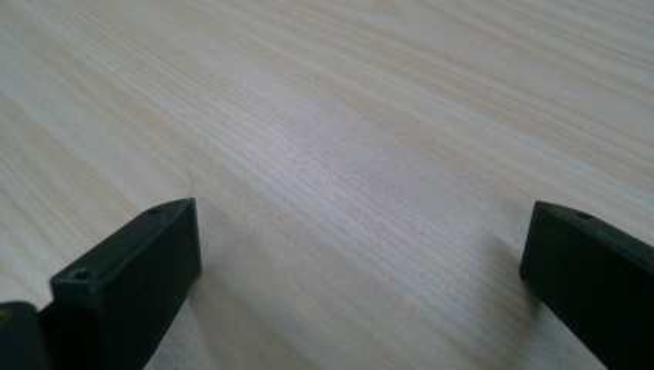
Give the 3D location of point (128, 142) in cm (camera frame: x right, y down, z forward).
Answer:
(-7.0, -1.6, 11.9)

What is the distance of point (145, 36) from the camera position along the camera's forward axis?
0.144 meters

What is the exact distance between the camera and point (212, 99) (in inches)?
5.02

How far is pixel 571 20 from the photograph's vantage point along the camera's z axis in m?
0.145

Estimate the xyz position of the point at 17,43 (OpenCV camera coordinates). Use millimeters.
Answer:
(-132, -61, 143)

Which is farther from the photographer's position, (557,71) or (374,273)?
(557,71)

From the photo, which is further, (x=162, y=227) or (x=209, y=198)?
(x=209, y=198)

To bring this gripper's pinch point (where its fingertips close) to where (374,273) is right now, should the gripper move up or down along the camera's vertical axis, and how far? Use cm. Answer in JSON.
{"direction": "down", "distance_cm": 1.7}

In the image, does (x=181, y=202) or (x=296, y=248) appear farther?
(x=296, y=248)

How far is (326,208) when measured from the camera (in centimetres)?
10.7

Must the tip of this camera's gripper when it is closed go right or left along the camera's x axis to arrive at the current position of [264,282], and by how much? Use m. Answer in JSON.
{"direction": "left", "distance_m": 0.027}

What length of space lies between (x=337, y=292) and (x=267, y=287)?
2.0cm

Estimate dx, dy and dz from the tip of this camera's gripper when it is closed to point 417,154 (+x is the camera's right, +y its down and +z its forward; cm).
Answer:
(2.3, -1.9, 0.3)

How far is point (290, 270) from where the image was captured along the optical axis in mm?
98

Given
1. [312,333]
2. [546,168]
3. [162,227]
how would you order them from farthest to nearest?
[546,168] → [312,333] → [162,227]

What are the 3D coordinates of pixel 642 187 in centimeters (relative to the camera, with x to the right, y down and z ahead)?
(10.4, 0.0, 10.9)

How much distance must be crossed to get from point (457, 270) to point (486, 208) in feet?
0.077

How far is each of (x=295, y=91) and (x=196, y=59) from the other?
4.5 centimetres

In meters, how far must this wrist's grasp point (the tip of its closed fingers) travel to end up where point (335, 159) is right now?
0.018

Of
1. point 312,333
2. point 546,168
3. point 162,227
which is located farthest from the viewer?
point 546,168

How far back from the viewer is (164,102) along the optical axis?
0.127m

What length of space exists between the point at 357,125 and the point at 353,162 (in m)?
0.016

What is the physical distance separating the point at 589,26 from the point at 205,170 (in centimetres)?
17.0

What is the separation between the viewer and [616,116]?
0.122 m

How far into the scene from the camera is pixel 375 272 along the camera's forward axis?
0.321ft

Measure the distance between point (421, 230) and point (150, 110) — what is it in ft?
0.351

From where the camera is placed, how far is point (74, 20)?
149 mm
